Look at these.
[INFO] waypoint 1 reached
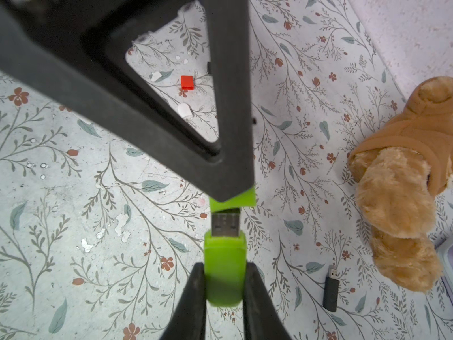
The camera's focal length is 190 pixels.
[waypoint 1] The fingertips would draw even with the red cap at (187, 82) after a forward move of 221 millimeters.
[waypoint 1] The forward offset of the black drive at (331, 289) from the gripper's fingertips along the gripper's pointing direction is 106 millimeters.
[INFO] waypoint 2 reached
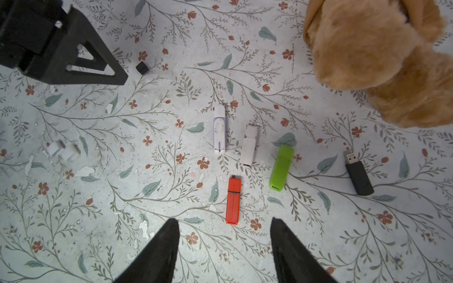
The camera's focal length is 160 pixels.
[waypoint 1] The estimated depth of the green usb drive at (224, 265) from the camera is 84 millimeters.
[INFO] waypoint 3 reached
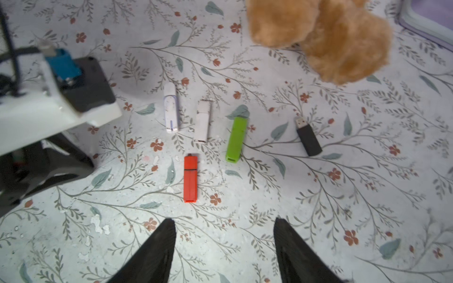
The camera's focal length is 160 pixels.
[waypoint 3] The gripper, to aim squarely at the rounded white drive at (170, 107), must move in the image up.
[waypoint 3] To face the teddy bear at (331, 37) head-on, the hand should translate 105 millimeters right and 102 millimeters up.
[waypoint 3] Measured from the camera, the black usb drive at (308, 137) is 213 millimeters away.
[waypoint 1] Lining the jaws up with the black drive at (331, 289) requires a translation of 150 millimeters right and 177 millimeters down.
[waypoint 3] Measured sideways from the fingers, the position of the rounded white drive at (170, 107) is 75 millimeters left.
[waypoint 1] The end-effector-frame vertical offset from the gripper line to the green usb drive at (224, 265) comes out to 14 millimeters up.
